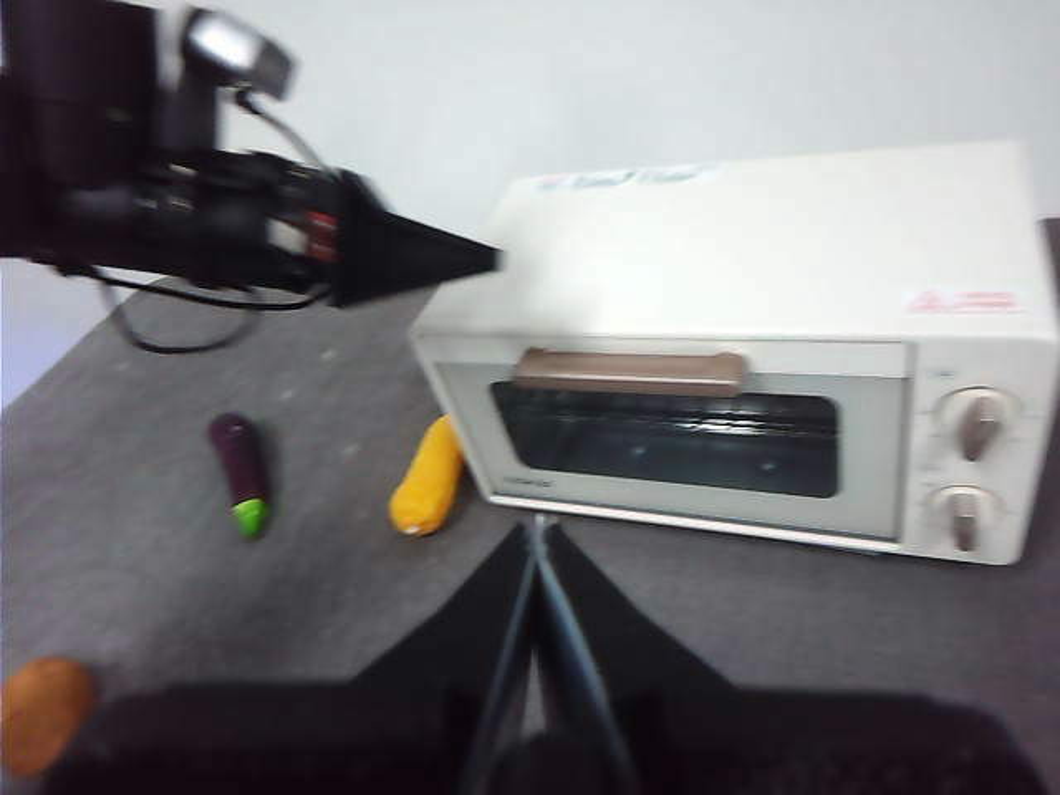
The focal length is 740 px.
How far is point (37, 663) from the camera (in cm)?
53.7
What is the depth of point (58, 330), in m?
1.016
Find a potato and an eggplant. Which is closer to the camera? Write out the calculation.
Potato: at (45, 714), depth ≈ 50.6 cm
Eggplant: at (242, 467), depth ≈ 69.3 cm
Comparison: 50.6 < 69.3
Answer: potato
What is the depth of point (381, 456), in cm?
69.8
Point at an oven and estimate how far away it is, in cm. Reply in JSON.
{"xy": [746, 356], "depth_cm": 40.7}
